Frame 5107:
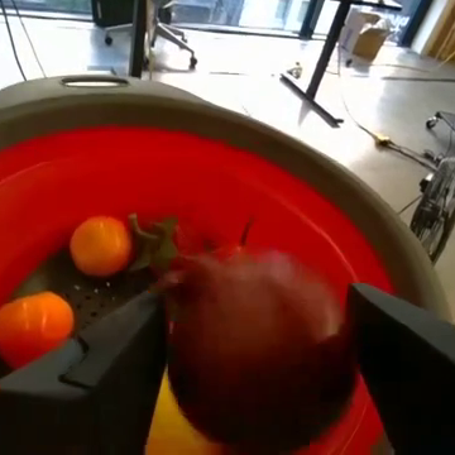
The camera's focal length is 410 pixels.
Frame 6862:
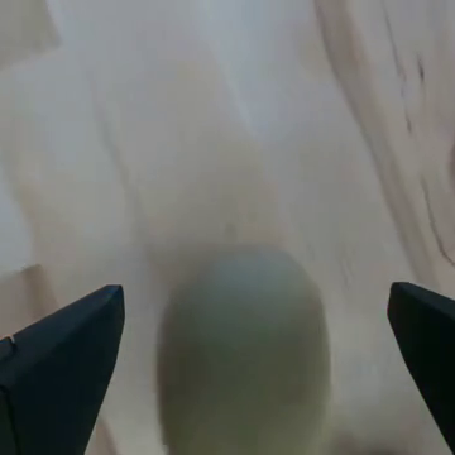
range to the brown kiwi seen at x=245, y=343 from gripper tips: 43 millimetres
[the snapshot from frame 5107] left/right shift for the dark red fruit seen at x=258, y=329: Left 4 millimetres
